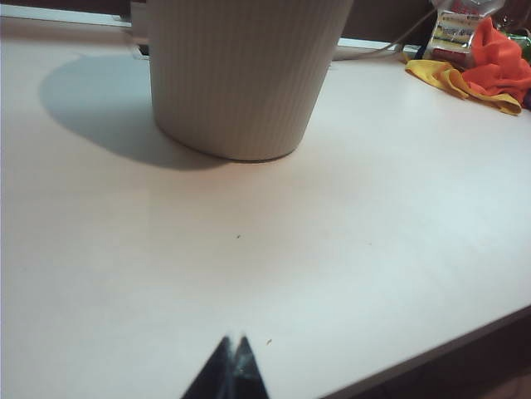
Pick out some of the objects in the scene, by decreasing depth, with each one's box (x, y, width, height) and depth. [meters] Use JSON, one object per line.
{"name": "yellow cloth", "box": [406, 60, 116, 56], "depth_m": 0.838}
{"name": "red cloth", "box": [462, 17, 69, 87], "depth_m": 0.817}
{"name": "beige ribbed pot", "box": [149, 0, 204, 160], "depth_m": 0.357}

